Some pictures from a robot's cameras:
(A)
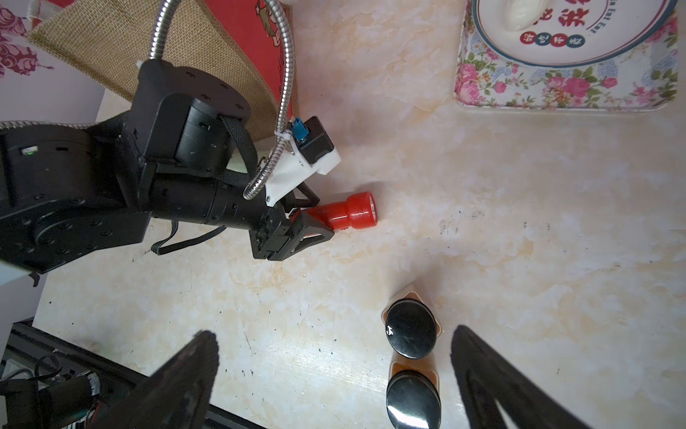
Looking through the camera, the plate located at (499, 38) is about 32.4 centimetres away.
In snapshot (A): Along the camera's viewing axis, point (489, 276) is 28.6 centimetres out.
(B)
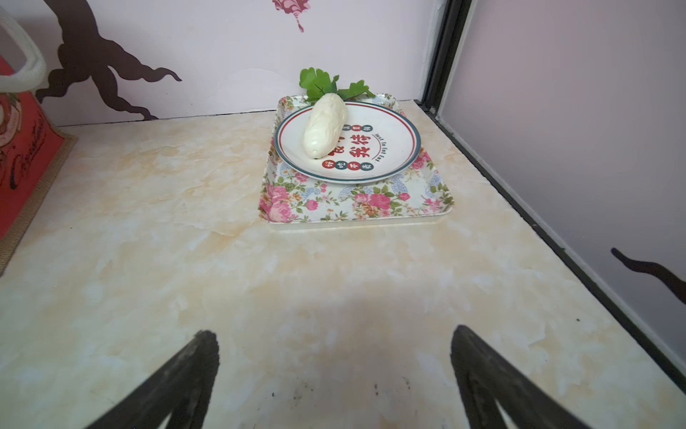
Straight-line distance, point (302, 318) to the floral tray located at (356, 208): 12.8 centimetres.
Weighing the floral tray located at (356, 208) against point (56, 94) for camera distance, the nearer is the floral tray located at (356, 208).
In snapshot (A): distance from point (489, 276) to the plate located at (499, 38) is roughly 29.4 centimetres
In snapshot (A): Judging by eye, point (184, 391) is 7.5 centimetres from the camera.
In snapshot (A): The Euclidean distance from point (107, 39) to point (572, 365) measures 57.8 centimetres.
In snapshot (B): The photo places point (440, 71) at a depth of 49.3 centimetres.
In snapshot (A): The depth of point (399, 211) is 33.3 centimetres.
